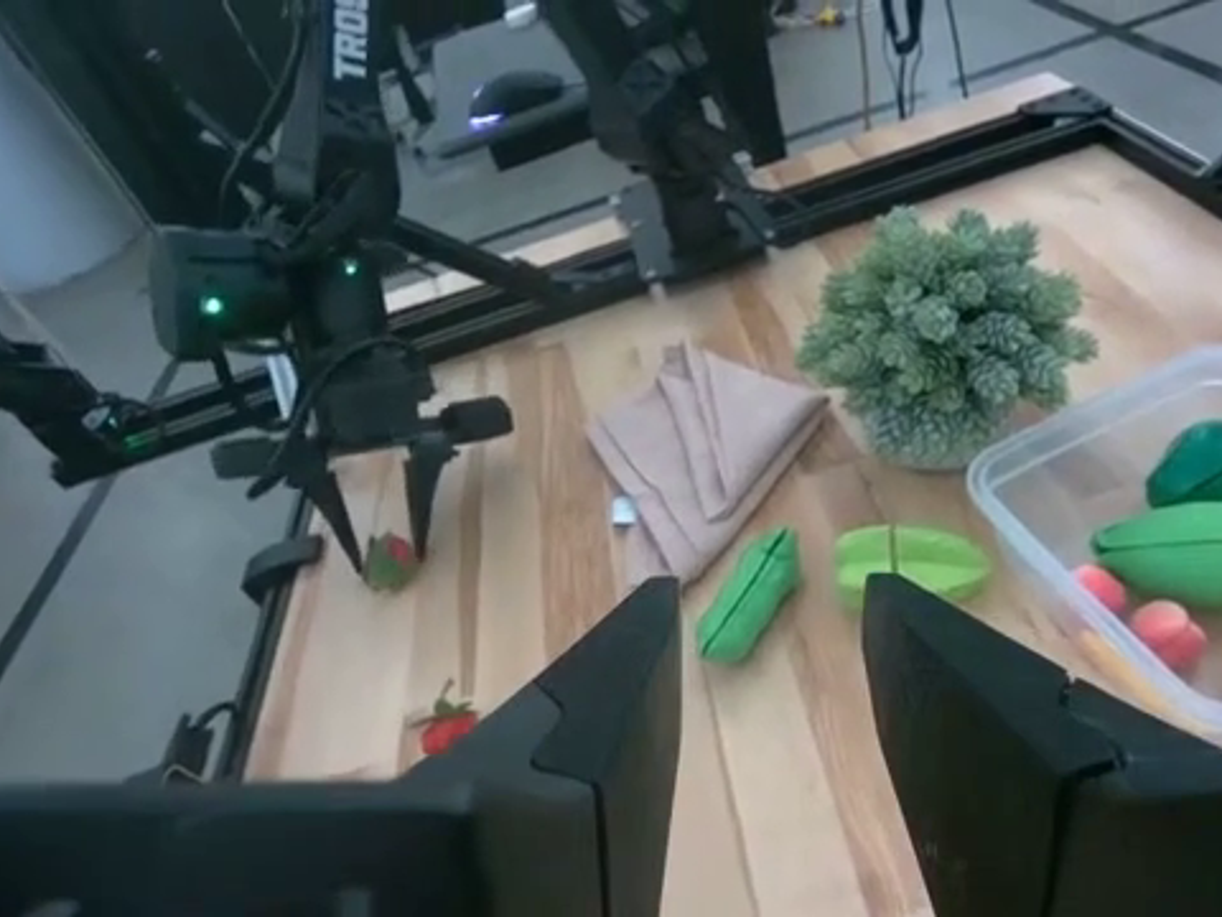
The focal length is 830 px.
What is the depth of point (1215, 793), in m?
0.044
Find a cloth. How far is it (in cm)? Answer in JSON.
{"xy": [701, 441], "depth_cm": 54.6}
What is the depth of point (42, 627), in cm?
201.8
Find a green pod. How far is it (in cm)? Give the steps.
Pixel: (1210, 556)
Endpoints: (1209, 503), (1209, 607)
Apparent span = 607 - 503 = 104 px
Actual span ~ 4.7 cm
Depth = focal length * actual span / apparent span = 830 * 4.7 / 104 = 37.5 cm
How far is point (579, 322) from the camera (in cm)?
74.4
